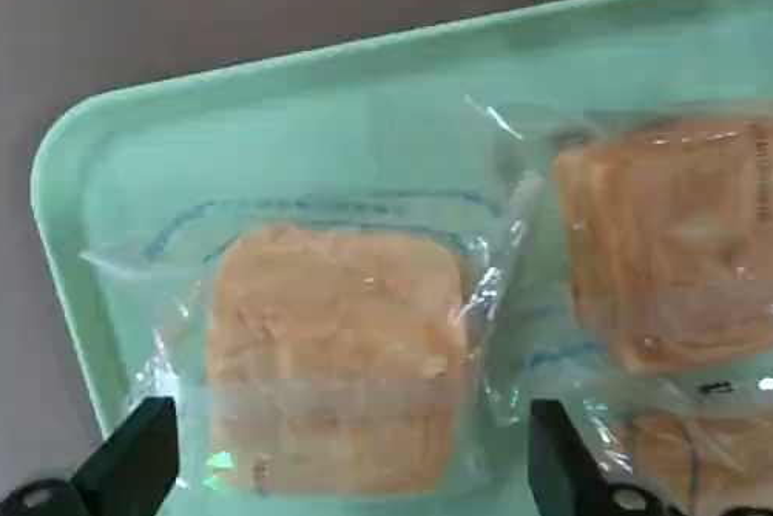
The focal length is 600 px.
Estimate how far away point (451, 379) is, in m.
0.176
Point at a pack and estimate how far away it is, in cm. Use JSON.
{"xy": [332, 360], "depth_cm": 17.2}
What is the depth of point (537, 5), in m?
0.201
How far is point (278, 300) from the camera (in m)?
0.174
